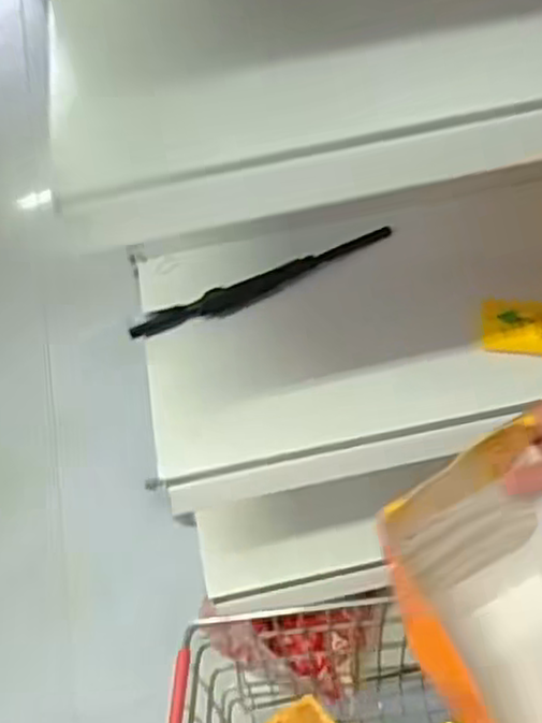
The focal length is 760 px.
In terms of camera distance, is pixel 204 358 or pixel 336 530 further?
pixel 336 530

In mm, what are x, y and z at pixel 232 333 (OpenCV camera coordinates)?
(-41, -30, 799)

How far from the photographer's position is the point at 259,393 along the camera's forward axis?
2.485 ft

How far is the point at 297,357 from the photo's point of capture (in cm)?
77.9

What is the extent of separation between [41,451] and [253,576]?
1.34 m

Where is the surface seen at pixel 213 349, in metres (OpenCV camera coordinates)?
(-0.060, -0.013, 0.787)

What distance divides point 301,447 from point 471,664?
0.24m

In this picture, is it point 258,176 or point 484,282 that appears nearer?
point 258,176

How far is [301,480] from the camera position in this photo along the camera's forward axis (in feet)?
2.35

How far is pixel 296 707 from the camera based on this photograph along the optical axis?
32.88 inches

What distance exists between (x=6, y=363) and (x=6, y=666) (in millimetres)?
1160

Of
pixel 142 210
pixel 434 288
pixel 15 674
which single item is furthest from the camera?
pixel 15 674

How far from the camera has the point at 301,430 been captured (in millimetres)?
723

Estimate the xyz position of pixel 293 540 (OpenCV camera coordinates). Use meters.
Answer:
(0.029, 0.226, 0.986)

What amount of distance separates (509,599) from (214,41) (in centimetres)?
55.2

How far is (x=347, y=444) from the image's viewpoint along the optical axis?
2.339 ft

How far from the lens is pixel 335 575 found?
37.63 inches

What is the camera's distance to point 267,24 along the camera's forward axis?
72.6cm

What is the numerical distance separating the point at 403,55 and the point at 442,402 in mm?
354

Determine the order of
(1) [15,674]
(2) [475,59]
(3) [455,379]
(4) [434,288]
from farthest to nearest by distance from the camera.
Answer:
(1) [15,674] > (4) [434,288] > (3) [455,379] > (2) [475,59]

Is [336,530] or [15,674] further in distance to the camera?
[15,674]

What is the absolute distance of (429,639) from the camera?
21.38 inches

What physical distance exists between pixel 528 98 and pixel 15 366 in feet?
6.68
